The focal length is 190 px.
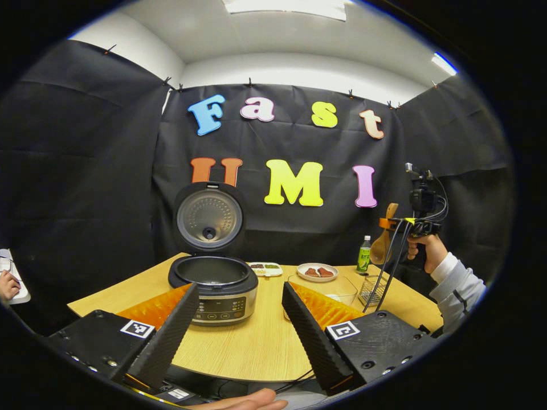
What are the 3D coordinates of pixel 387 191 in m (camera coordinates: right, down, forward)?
(0.731, -0.096, 0.997)

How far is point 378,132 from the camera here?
1.04 m

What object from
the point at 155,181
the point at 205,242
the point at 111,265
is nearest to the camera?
the point at 205,242

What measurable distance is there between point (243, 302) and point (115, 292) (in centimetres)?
39.8

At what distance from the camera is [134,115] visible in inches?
27.88

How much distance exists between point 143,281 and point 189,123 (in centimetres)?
109.0

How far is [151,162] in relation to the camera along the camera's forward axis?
35.51 inches

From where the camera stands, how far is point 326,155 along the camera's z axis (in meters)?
1.05

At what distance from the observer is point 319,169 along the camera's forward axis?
3.438ft

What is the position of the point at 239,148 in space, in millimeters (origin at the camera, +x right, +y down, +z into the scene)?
(-194, -380, 1022)

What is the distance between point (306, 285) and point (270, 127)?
988 mm

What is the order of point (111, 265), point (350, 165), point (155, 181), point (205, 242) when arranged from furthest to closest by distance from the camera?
point (350, 165) > point (155, 181) > point (111, 265) > point (205, 242)

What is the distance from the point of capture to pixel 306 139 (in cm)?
103.6

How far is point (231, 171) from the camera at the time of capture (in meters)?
1.01

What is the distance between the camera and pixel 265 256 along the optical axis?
99.1 centimetres

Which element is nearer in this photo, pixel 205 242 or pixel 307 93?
pixel 205 242

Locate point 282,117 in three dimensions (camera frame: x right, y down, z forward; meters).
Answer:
(0.078, -0.630, 1.040)

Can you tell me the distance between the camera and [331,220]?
3.354 ft

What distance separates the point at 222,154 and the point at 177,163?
0.941 feet

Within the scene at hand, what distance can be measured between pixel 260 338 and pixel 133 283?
0.46 metres

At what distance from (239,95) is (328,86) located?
0.71 m

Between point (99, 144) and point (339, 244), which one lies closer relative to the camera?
point (99, 144)
